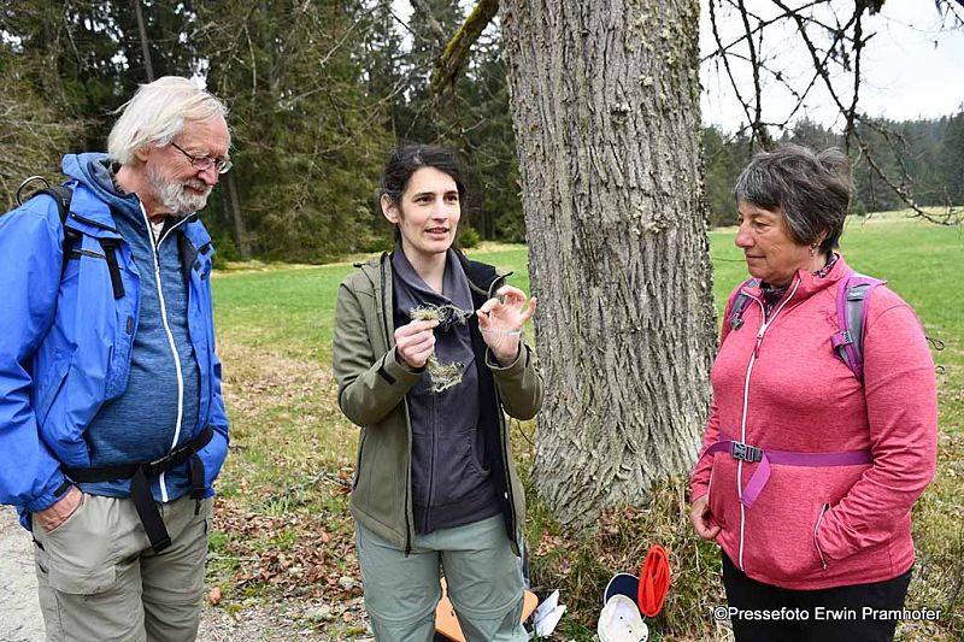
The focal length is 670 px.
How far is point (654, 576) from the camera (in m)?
2.81
